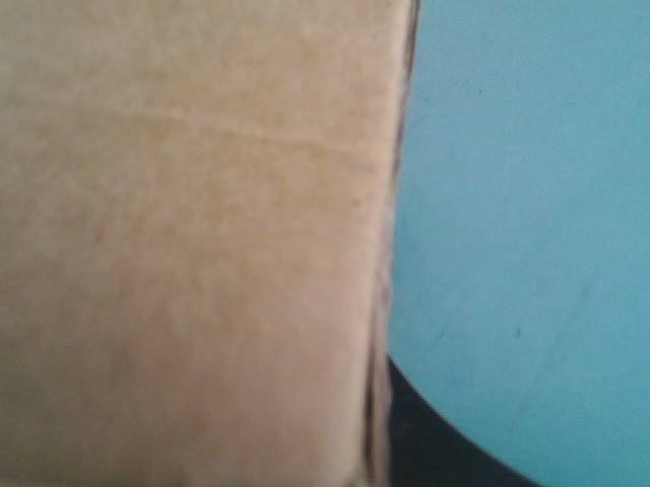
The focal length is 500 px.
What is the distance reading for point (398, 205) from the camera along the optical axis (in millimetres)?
242

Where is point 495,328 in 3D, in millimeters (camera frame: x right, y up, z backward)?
(83, -53, -246)

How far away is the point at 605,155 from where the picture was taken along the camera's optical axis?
243mm

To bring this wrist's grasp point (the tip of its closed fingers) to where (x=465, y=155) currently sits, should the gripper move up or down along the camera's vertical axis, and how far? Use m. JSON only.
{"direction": "up", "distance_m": 0.063}

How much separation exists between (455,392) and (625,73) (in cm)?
17.3

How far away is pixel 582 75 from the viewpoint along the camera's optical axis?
0.241m

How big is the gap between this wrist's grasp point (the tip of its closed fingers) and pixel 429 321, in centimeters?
13.4

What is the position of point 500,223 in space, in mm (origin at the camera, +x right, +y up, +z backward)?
(85, -2, -243)

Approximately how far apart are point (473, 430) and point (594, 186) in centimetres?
13.3

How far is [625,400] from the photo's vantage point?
0.251m

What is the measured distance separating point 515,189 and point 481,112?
40 mm

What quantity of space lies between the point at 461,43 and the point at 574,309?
0.460 ft

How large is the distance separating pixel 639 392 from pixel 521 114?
0.150 metres

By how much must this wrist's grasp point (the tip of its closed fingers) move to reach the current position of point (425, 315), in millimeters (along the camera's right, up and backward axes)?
(48, -14, -122)

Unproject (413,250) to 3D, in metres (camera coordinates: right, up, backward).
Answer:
(0.044, -0.015, -0.243)

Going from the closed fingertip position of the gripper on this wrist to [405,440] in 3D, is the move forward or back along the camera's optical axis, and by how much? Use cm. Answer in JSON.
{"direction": "back", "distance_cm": 5.2}

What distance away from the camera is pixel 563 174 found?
0.797ft

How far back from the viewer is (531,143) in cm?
24.2

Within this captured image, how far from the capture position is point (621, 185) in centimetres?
24.4

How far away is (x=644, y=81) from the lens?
241mm

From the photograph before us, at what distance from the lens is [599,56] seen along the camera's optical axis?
0.240 m

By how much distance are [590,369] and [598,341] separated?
1.5 centimetres
